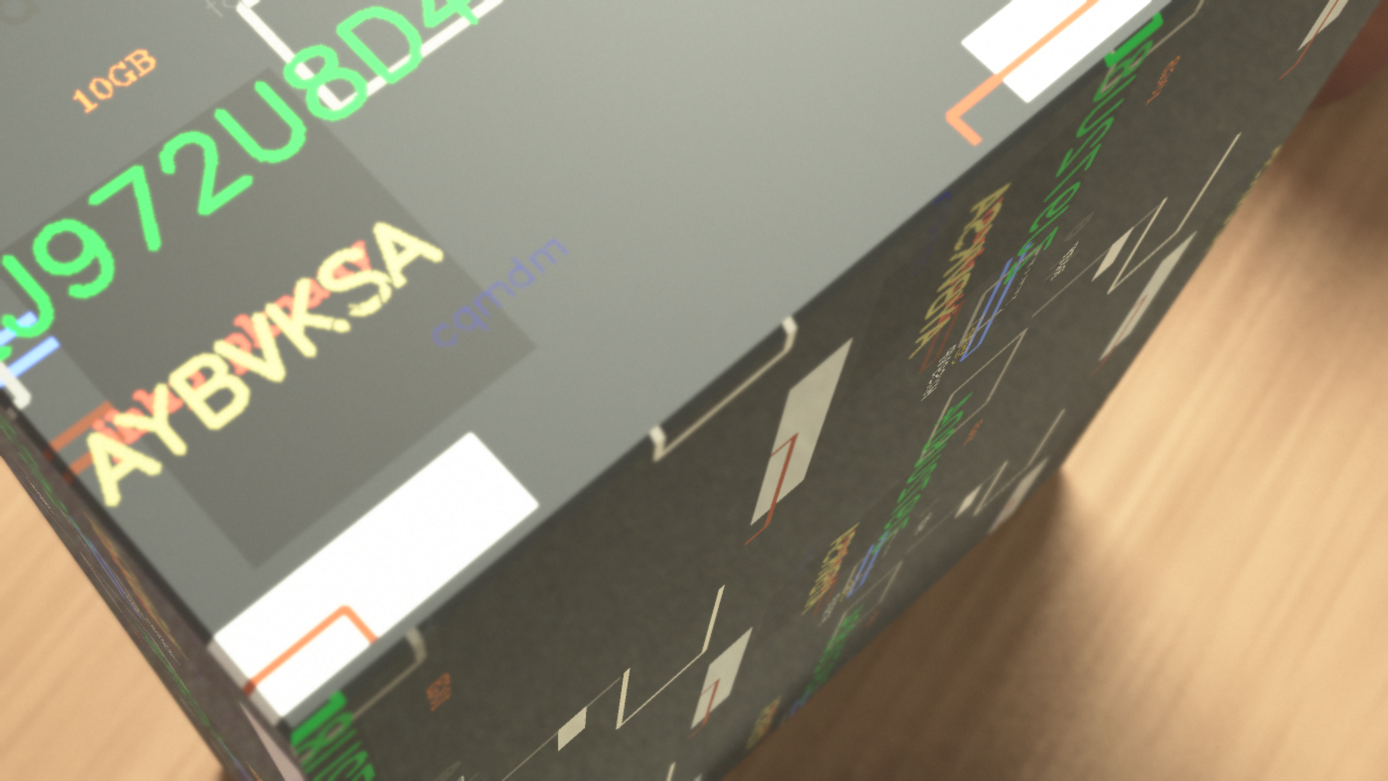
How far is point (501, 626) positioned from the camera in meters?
0.147

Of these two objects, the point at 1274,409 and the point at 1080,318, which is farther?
the point at 1274,409

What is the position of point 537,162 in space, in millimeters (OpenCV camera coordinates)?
(-12, -18, 148)

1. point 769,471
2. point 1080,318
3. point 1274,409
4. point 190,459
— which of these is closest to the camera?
point 190,459

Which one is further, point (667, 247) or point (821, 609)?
point (821, 609)

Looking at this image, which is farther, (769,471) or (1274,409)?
(1274,409)

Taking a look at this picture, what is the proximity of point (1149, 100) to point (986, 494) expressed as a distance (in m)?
0.147

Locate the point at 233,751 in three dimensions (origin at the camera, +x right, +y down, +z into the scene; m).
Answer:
(-0.056, 0.044, 0.235)

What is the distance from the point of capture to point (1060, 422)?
318 mm

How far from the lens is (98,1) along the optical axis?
151 millimetres

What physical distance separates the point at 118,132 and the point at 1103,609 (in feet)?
0.846

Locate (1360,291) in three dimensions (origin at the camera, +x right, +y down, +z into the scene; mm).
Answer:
(138, -20, 397)

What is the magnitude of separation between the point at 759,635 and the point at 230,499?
0.123 m

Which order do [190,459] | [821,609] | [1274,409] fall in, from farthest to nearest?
[1274,409]
[821,609]
[190,459]

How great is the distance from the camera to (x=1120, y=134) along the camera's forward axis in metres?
0.179

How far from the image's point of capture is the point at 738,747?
0.328 m

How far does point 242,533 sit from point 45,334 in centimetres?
2.1

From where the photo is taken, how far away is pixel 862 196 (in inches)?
5.86

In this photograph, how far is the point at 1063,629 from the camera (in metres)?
0.363

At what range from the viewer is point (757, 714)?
0.312 m

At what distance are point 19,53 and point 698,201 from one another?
5.4 centimetres

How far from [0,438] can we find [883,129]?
0.280 ft

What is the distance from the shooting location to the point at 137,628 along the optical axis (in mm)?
219
